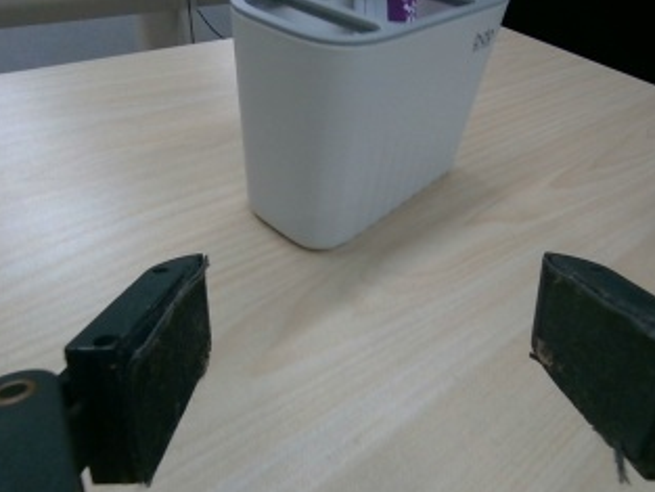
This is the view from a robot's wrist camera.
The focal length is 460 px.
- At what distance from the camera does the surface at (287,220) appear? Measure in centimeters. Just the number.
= 24
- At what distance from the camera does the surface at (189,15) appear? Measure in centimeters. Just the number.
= 155
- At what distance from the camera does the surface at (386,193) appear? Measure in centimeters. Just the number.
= 25
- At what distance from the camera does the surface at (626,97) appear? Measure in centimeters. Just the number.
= 46
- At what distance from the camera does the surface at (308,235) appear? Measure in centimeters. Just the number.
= 24
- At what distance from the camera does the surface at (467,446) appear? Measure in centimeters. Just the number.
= 18
